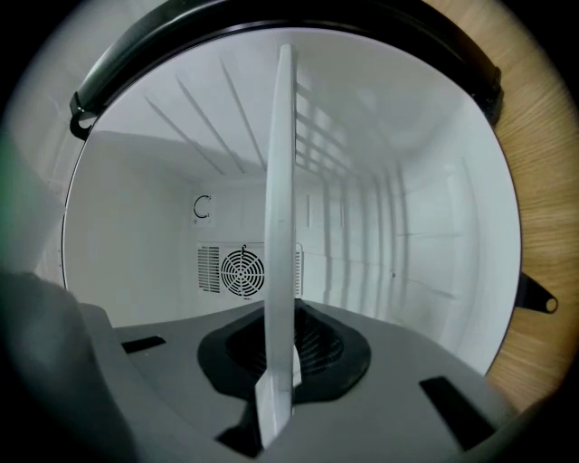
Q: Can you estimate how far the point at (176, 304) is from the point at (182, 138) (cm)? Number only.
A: 26.2
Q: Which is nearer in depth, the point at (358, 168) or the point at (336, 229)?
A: point at (358, 168)
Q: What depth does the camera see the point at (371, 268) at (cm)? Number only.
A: 21.3
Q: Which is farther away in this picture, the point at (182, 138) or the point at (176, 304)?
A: point at (176, 304)
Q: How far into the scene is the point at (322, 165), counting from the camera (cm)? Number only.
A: 18.2
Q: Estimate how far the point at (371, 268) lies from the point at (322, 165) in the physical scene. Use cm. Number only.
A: 18.5
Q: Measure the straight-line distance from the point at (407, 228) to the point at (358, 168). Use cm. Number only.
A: 11.3
